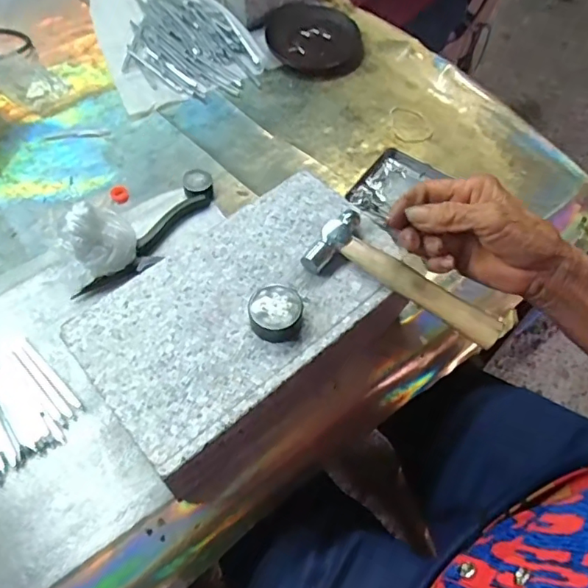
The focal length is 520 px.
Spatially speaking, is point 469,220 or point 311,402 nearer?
point 469,220

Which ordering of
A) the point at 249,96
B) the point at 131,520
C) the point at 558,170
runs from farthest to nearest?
the point at 249,96
the point at 558,170
the point at 131,520

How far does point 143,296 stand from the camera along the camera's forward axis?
397 mm

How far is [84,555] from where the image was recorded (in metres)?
0.371

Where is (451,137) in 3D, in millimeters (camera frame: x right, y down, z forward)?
(180, -179, 596)

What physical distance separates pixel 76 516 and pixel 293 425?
17.7cm

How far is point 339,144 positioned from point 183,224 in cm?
20.0

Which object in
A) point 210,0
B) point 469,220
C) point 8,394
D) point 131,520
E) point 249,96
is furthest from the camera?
point 210,0

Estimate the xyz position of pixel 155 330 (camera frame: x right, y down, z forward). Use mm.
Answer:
(-101, 27, 382)

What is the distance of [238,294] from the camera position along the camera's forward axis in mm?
397

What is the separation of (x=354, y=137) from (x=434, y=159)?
0.095 meters

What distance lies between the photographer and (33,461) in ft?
1.339

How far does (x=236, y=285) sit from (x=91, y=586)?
0.240m

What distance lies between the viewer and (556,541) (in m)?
0.305

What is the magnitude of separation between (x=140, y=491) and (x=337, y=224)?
25.4cm

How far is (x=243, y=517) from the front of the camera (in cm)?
42.3

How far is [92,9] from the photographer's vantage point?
75.0 centimetres

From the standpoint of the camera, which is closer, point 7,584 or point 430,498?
point 7,584

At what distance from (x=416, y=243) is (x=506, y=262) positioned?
0.203 feet

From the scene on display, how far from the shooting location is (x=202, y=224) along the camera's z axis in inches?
20.89

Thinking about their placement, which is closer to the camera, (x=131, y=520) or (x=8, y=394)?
(x=131, y=520)

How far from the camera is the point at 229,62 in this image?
674 millimetres

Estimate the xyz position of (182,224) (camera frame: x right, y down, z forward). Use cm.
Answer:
(-11.2, -7.1, 53.2)
